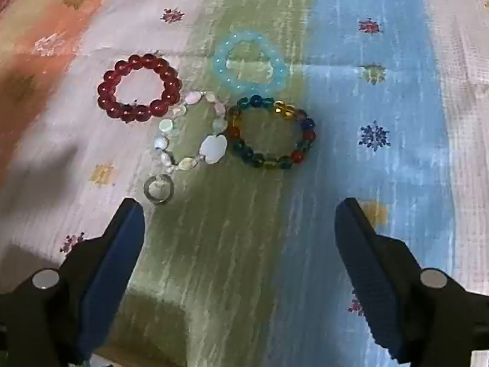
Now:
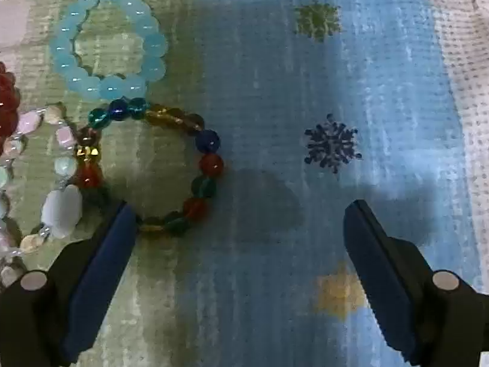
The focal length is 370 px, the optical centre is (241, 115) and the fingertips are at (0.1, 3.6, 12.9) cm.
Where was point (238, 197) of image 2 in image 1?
[321, 155]
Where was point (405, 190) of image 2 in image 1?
[412, 167]
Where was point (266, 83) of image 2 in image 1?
[342, 101]
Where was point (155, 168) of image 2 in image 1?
[275, 134]
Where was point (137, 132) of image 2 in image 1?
[265, 114]
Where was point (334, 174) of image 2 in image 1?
[374, 152]
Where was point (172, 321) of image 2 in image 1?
[272, 219]
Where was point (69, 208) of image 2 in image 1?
[219, 148]
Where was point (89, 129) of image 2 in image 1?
[236, 108]
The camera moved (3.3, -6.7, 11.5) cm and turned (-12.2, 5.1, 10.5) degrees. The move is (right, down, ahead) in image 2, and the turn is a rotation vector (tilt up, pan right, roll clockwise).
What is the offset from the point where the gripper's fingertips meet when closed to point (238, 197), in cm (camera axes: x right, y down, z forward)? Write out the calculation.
Match in image 1: (321, 155)
Lens distortion: small
Without the rotation = (321, 155) rotated by (12.2, -5.1, -10.5) degrees = (286, 64)
Disparity in y = 64 - 197 = -133 px
Pixels from centre = 64 - 115 = -51 px
Depth = (focal length * move down - pixels from centre * move ahead) / disparity = (370 * (-6.7) - (-51) * 11.5) / (-133) = (-2479 - (-586.5)) / (-133) = -1892.5 / (-133) = 14.2 cm
Right of the camera = (x - centre x) * depth / focal length = (238 - 241) * 14.2 / 370 = -0.1 cm
Down from the camera = (y - centre y) * depth / focal length = (197 - 115) * 14.2 / 370 = 3.1 cm
From the fingertips = (right, down, depth) - fingertips = (-0.1, 3.1, 14.2) - (0.1, 3.6, 12.9) = (-0.2, -0.5, 1.3) cm
Between the fingers? maybe
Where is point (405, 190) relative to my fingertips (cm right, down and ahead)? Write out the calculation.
Match in image 1: (412, 167)
Lens distortion: significant, but it mostly cancels in the depth
Without the rotation = (412, 167) rotated by (12.2, -5.1, -10.5) degrees = (373, 60)
Disparity in y = 60 - 190 = -130 px
Pixels from centre = 60 - 115 = -55 px
Depth = (focal length * move down - pixels from centre * move ahead) / disparity = (370 * (-6.7) - (-55) * 11.5) / (-130) = (-2479 - (-632.5)) / (-130) = -1846.5 / (-130) = 14.2 cm
Right of the camera ~ 6.9 cm
Down from the camera ~ 3.1 cm
From the fingertips = (right, down, depth) - fingertips = (6.9, 3.1, 14.2) - (0.1, 3.6, 12.9) = (6.8, -0.5, 1.3) cm
Between the fingers? no
